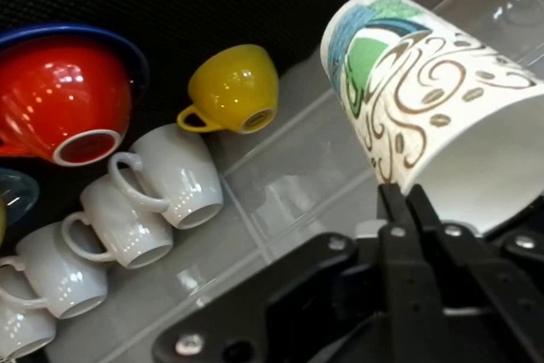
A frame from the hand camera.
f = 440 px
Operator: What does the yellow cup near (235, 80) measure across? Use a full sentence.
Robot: The width of the yellow cup near (235, 80) is 9.1cm.
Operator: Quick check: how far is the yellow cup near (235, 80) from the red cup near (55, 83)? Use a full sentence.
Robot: Measured in 3D, the distance from the yellow cup near (235, 80) to the red cup near (55, 83) is 17.7cm.
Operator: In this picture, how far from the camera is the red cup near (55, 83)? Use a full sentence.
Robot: Relative to the camera, the red cup near (55, 83) sits at a depth of 28.4cm.
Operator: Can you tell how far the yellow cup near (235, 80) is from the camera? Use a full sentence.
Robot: Measured from the camera, the yellow cup near (235, 80) is 43.5cm away.
